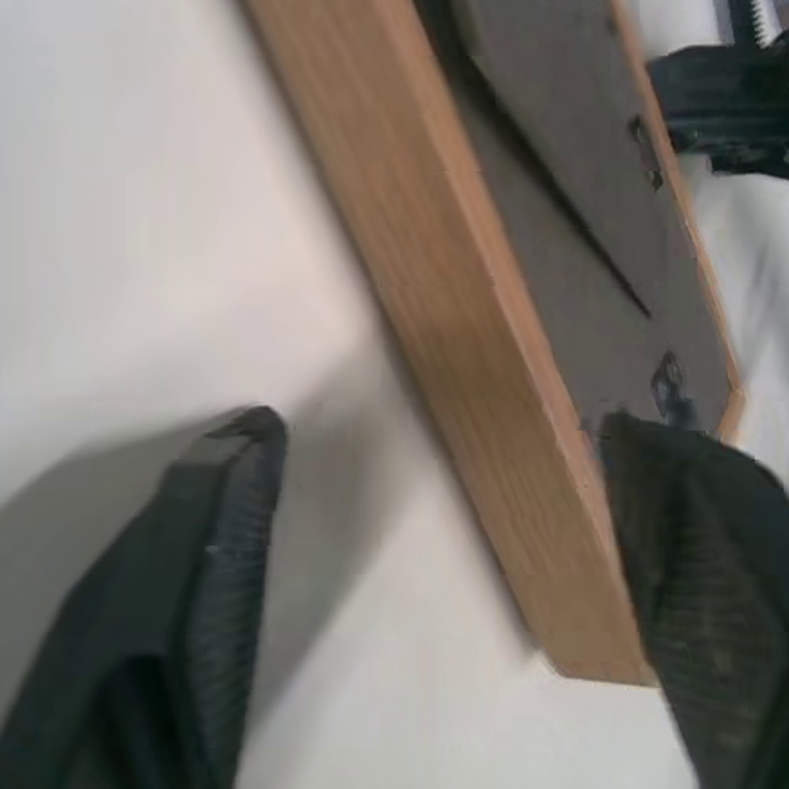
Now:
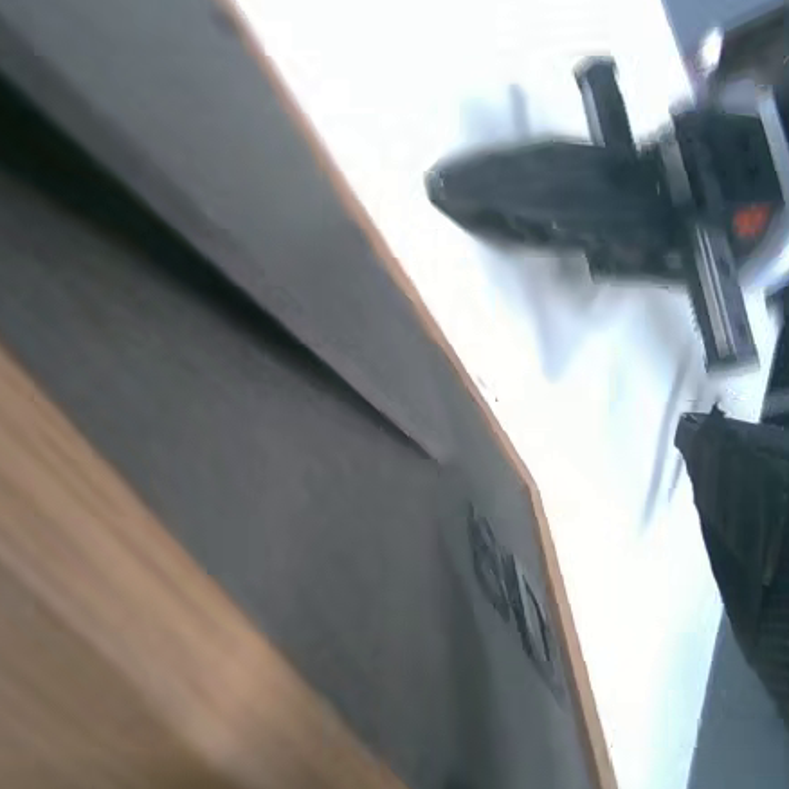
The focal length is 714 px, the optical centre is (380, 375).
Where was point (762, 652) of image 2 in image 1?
on the gripper
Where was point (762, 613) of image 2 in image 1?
on the gripper
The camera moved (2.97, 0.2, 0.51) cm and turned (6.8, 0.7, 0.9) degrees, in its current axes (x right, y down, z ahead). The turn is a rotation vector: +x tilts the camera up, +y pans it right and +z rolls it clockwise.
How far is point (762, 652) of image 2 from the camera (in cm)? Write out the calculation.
Same point in image 1: it moves with the camera, so can't triangulate
Estimated depth ≈ 8.0 cm
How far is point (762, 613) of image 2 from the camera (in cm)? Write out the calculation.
Same point in image 1: it moves with the camera, so can't triangulate
Estimated depth ≈ 8.0 cm
